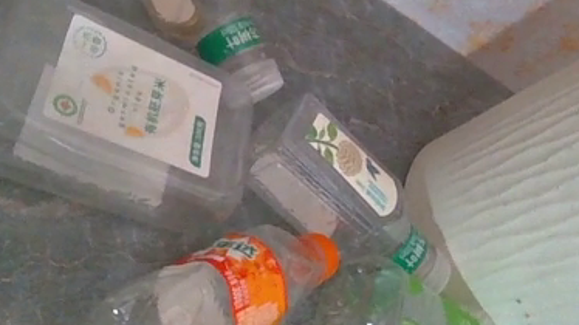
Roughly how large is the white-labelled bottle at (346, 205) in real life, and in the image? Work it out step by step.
Real span ≈ 14.8 cm
Opposite edges: (263, 123), (420, 279)
Apparent span = √((420 − 263)² + (279 − 123)²) = 221 px
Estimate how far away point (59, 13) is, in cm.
29.0
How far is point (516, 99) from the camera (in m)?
0.454
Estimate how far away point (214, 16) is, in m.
0.368
